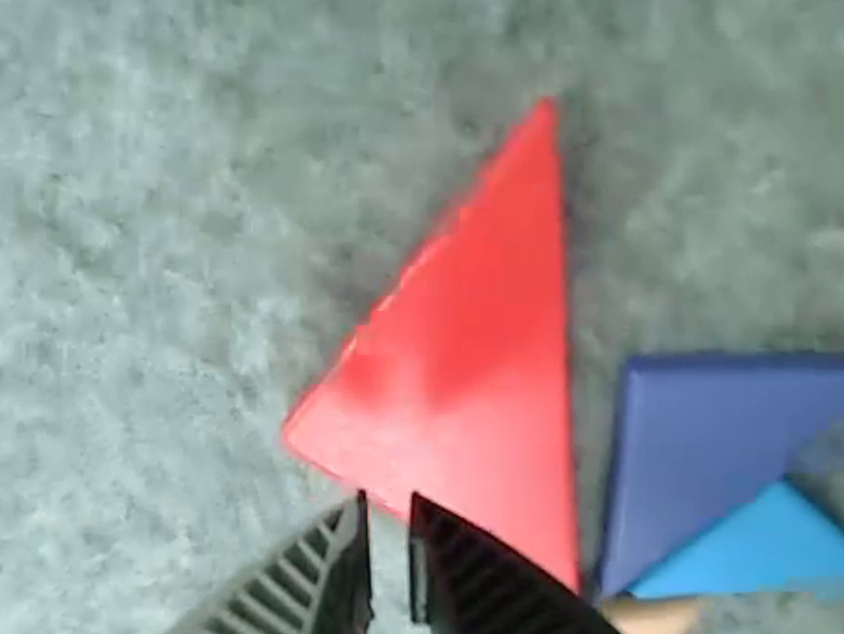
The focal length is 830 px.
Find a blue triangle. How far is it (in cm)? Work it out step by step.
Pixel: (711, 424)
Edges: (675, 355), (764, 485)
Apparent span = sqrt((764 - 675)^2 + (485 - 355)^2) = 158 px
True span: about 2.8 cm
Depth = focal length * true span / apparent span = 830 * 2.8 / 158 = 14.7 cm
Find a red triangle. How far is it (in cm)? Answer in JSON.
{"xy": [442, 403], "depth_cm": 13.9}
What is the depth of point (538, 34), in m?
0.118
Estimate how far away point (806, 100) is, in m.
0.124
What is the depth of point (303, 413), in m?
0.141
